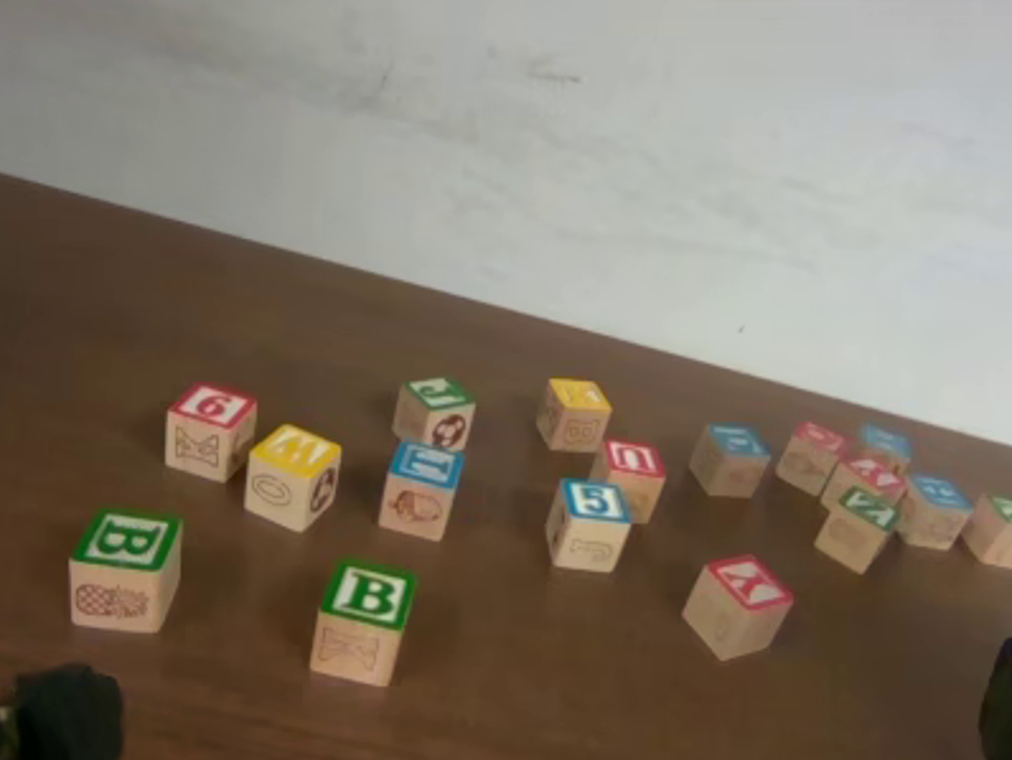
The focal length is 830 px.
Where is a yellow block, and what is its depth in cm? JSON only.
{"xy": [298, 451], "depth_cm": 36.2}
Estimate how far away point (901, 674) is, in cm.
38.3
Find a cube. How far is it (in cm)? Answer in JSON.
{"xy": [364, 611], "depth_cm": 29.2}
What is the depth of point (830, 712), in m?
0.350
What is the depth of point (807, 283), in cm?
59.6
